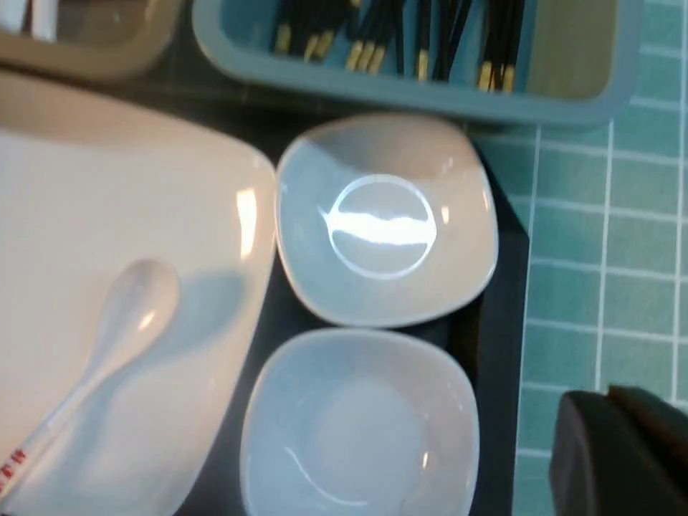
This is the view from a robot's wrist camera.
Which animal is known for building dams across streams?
The beaver

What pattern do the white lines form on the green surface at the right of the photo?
A grid

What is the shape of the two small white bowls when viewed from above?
Square with rounded corners

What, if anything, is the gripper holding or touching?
The gripper does not appear to be holding or touching anything.

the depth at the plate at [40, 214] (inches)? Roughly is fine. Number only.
15

